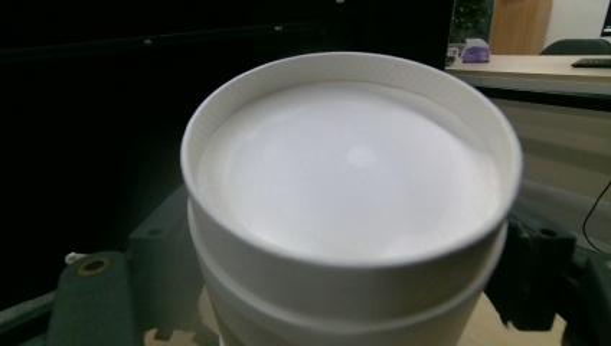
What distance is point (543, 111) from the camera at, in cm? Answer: approximately 140.9 centimetres
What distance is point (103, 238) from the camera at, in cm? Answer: approximately 112.7 centimetres
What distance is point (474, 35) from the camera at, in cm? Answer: approximately 446.8 centimetres
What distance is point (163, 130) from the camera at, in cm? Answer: approximately 110.4 centimetres
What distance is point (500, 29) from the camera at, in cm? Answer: approximately 432.8 centimetres
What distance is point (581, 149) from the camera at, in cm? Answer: approximately 133.4 centimetres
